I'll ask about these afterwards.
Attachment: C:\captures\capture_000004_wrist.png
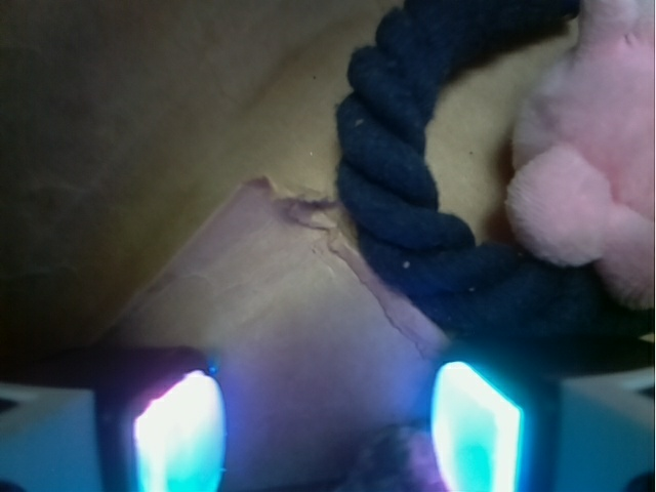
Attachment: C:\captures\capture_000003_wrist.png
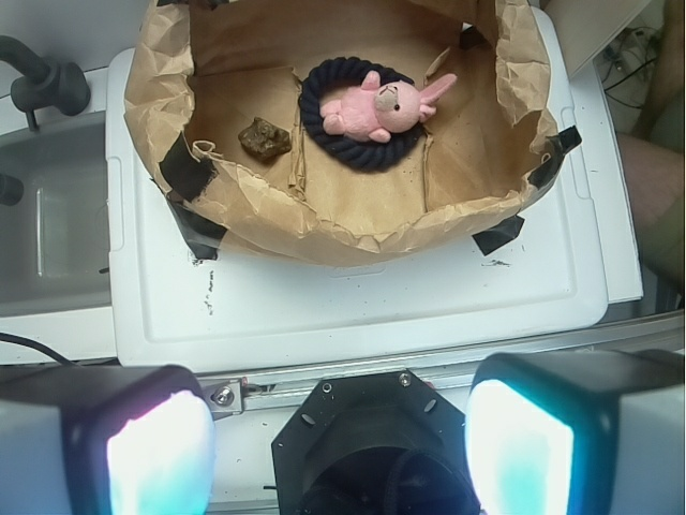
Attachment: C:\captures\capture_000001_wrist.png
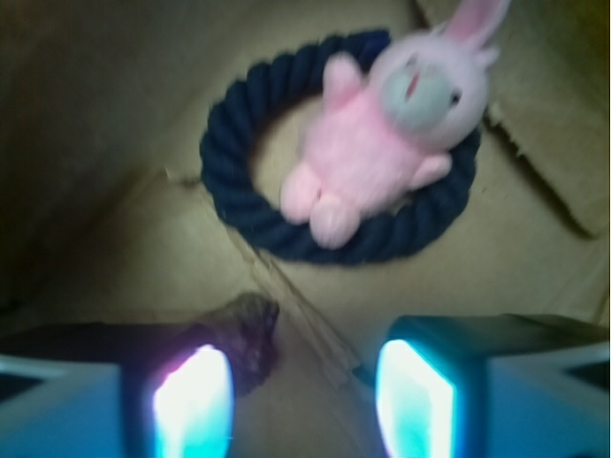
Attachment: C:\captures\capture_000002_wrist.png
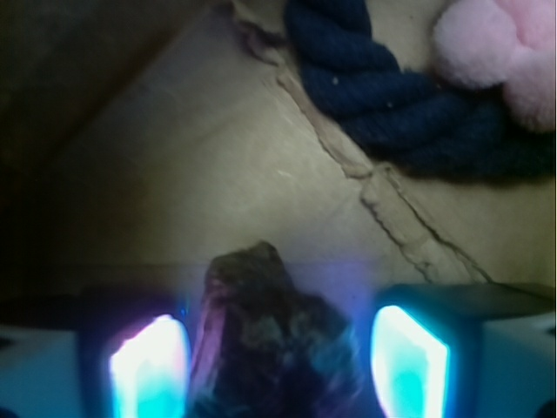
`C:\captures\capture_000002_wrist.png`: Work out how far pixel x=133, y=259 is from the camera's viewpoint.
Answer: 6.7 centimetres.
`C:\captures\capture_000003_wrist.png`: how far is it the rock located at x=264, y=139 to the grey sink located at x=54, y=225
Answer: 27.4 centimetres.
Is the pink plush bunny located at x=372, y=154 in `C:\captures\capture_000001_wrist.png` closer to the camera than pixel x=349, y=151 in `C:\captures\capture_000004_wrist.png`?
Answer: Nope.
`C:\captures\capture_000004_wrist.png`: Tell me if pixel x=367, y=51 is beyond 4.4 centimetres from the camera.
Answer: Yep.
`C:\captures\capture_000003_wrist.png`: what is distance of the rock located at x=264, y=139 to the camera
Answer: 27.1 centimetres.
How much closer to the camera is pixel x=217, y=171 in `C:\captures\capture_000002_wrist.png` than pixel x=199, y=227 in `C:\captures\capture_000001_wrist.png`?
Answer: 5.8 centimetres.
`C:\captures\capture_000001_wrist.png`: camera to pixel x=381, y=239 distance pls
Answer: 10.9 centimetres.
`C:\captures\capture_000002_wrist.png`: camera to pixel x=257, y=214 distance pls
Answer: 6.8 centimetres.
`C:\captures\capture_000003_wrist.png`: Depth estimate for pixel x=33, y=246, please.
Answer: 36.4 centimetres.
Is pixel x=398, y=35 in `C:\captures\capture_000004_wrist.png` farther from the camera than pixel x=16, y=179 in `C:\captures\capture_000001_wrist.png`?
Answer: Nope.
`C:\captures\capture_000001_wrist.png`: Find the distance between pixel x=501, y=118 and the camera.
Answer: 11.5 centimetres.
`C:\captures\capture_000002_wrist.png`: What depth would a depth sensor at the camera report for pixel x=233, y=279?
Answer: 7.2 centimetres.
